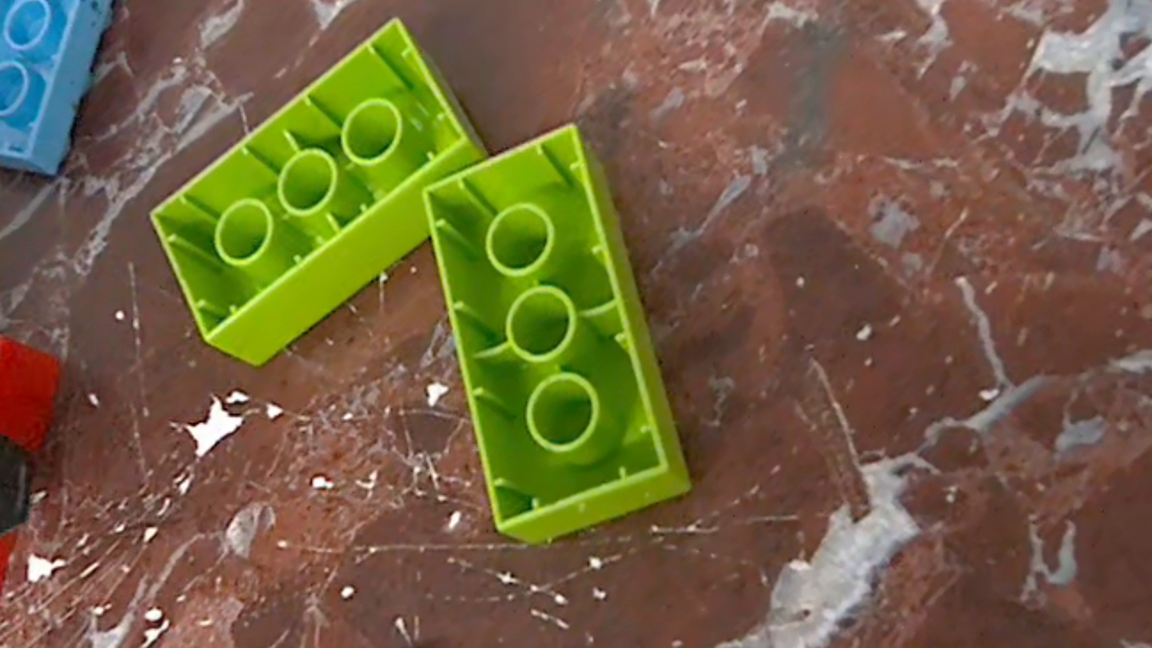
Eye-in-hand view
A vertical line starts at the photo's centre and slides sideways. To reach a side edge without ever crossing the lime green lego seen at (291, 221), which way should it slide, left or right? right
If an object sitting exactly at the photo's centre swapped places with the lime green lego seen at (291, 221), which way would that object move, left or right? left
